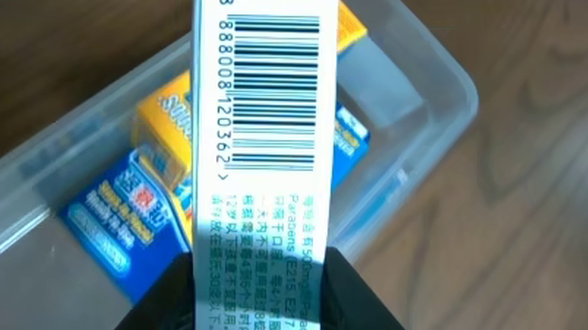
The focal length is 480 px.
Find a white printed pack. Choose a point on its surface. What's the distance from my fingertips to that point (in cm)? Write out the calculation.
Where the fingertips would meet: at (242, 275), depth ~ 9.5 cm
White printed pack: at (266, 5), depth ~ 7.7 cm
Forward = object depth - fingertip depth = 7.7 - 9.5 = -1.8 cm
Right of the fingertips ~ 0.4 cm
Down from the fingertips ~ -5.0 cm
Total distance = sqrt(forward**2 + right**2 + down**2) = sqrt((-1.8)**2 + 0.4**2 + (-5.0)**2) = 5.3 cm
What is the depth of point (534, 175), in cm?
39.5
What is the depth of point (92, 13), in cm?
33.9
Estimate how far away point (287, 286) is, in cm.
8.2
